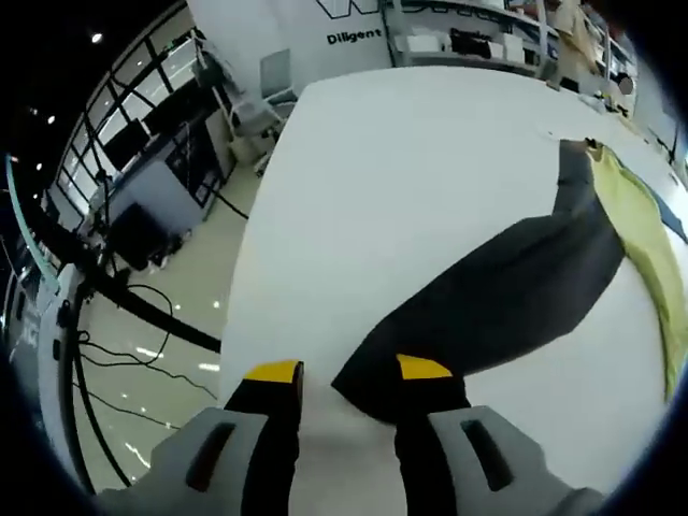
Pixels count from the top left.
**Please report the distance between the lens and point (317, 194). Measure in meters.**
about 0.241 meters

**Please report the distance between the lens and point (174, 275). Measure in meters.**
about 1.426 meters

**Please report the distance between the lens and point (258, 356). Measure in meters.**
about 0.154 meters

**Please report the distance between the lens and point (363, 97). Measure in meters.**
about 0.415 meters

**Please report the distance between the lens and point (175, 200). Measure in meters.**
about 1.333 meters

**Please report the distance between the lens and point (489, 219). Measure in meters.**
about 0.175 meters

